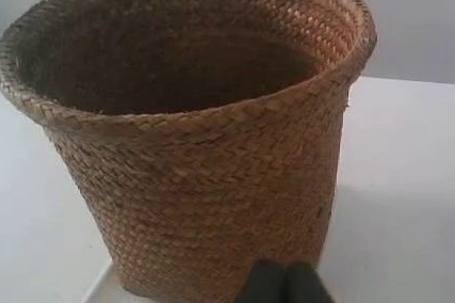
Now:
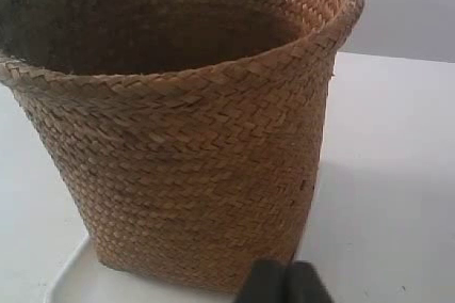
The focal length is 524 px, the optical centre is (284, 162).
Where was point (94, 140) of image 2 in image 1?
[120, 173]
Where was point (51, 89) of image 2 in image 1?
[82, 128]
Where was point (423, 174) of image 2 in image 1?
[438, 197]
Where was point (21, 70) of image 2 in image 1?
[54, 111]
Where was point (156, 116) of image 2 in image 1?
[179, 152]
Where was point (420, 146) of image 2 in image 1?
[435, 169]
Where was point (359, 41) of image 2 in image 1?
[373, 62]
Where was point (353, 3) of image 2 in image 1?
[366, 39]
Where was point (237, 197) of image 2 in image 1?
[256, 226]
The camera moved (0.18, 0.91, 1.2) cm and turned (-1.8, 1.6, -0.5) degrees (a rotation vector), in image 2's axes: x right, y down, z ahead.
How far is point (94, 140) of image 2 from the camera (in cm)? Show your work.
In image 1: (120, 173)
Lens distortion: small
Without the rotation = (120, 173) rotated by (1.8, -1.6, 0.5) degrees = (104, 155)
Disparity in y = 155 − 140 = 15 px
Pixels from centre = 155 − 162 = -7 px
Depth = (focal length × move down − pixels from centre × move ahead) ÷ disparity = (524 × 0.91 − (-7) × 1.2) ÷ 15 = (476.84 − (-8.4)) ÷ 15 = 485.24 ÷ 15 = 32.3 cm
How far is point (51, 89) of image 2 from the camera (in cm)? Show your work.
In image 1: (82, 128)
Lens distortion: small
Without the rotation = (82, 128) rotated by (1.8, -1.6, 0.5) degrees = (65, 109)
Disparity in y = 109 − 89 = 20 px
Pixels from centre = 109 − 162 = -53 px
Depth = (focal length × move down − pixels from centre × move ahead) ÷ disparity = (524 × 0.91 − (-53) × 1.2) ÷ 20 = (476.84 − (-63.6)) ÷ 20 = 540.44 ÷ 20 = 27.0 cm
